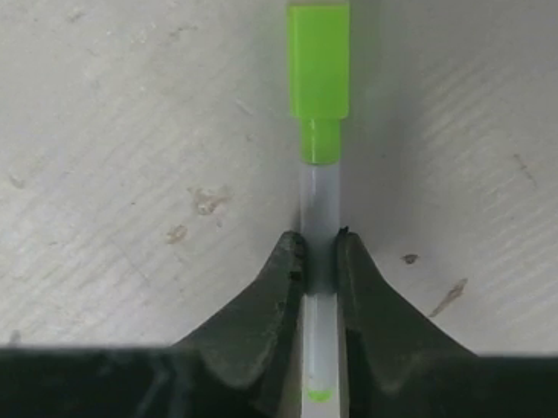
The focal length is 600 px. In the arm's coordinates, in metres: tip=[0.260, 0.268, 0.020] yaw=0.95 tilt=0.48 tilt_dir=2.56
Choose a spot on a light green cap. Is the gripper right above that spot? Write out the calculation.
Light green cap: at (317, 25)
Where the gripper would land: (323, 241)
Offset right in the picture ≈ -0.001 m
Offset up in the picture ≈ 0.056 m
Picture right, in the arm's axes = (cos(yaw), sin(yaw)) = (cos(0.95), sin(0.95)) = (0.582, 0.813)
Picture up, in the arm's axes = (-sin(yaw), cos(yaw)) = (-0.813, 0.582)
Move = offset right × picture right + offset up × picture up = -0.001 × (0.582, 0.813) + 0.056 × (-0.813, 0.582) = (-0.046, 0.032) m
New position = tip + move = (0.260, 0.268) + (-0.046, 0.032) = (0.214, 0.300) m
Distance to move = √((-0.046)² + 0.032²) = 0.056 m
Lined up (within 0.02 m)? 0.056 ≥ 0.02, so no
